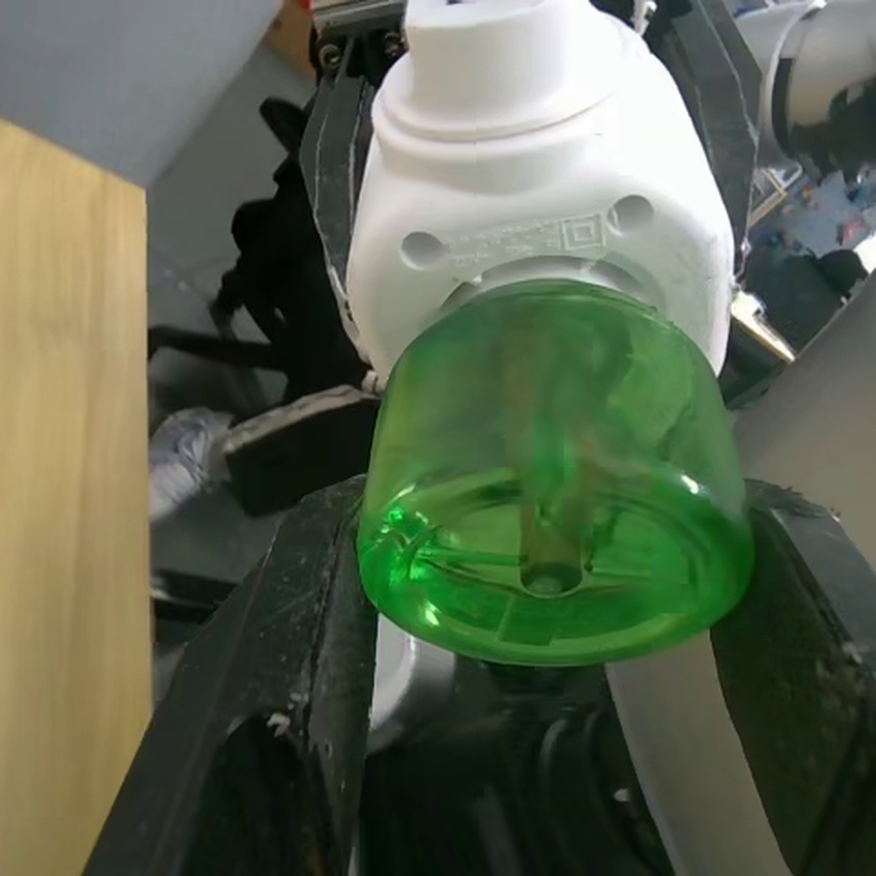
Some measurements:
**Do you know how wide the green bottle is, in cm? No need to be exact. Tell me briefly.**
Looks like 4 cm.

